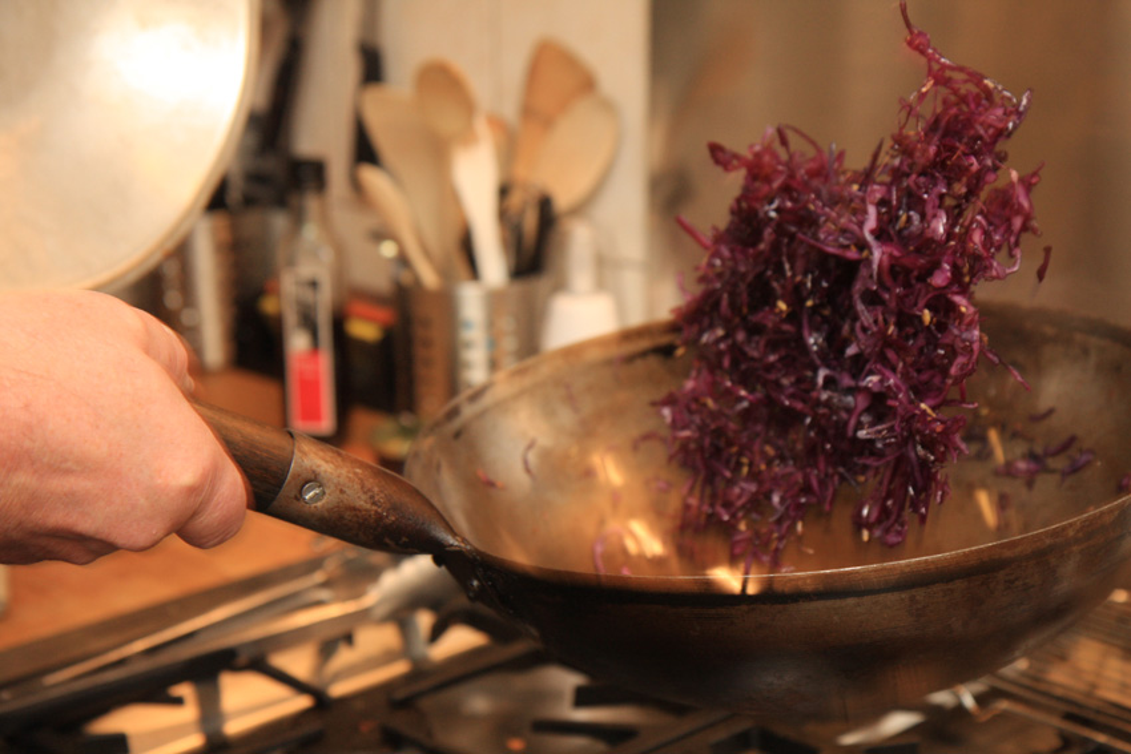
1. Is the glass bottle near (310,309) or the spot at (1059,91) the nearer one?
I'd say the spot at (1059,91).
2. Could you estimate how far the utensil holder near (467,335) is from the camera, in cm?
144.5 cm.
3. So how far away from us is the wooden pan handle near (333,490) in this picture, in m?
Looks like 0.905 m.
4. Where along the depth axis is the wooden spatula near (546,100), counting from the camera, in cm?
It's roughly 149.1 cm from the lens.
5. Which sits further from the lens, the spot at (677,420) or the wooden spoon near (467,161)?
That would be the wooden spoon near (467,161).
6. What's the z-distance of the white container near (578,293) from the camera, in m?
That's 1.396 m.
